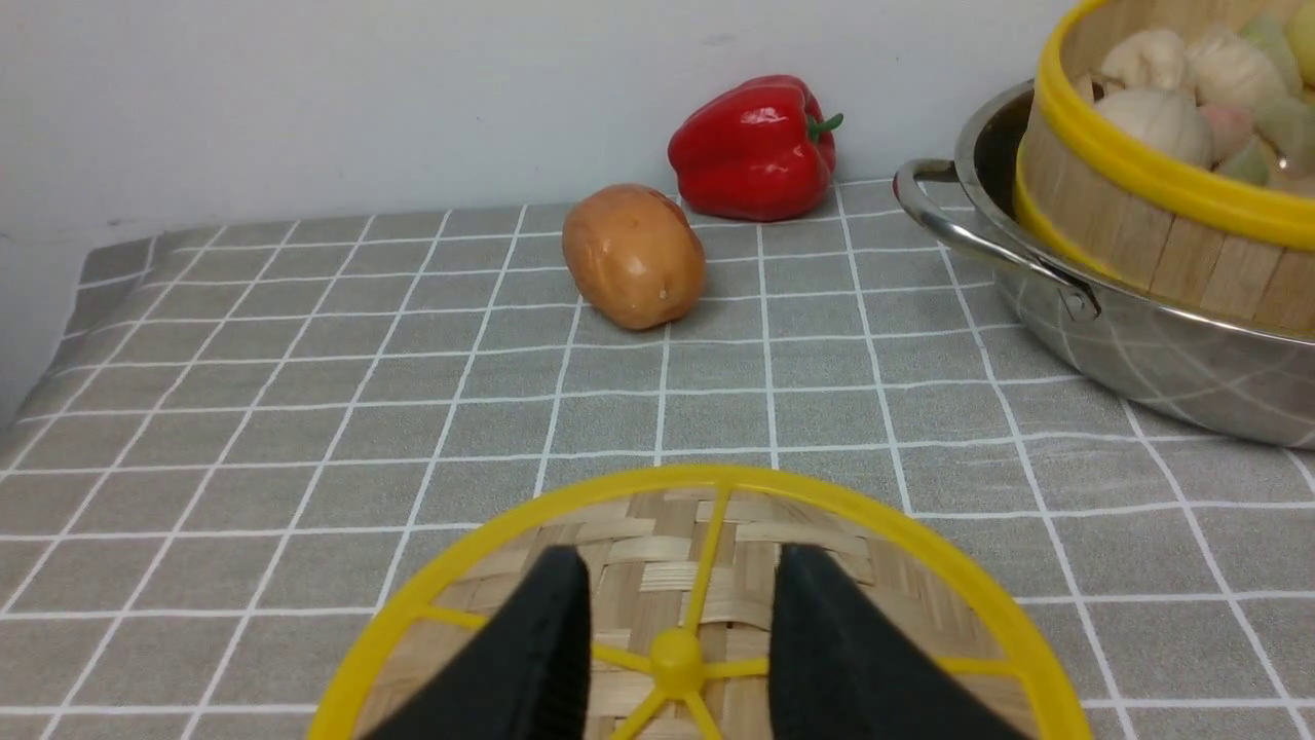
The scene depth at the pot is 318 millimeters.
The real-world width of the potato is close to 55 millimeters.
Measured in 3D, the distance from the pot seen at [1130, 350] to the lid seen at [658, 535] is 173 millimeters.
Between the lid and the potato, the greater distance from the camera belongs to the potato.
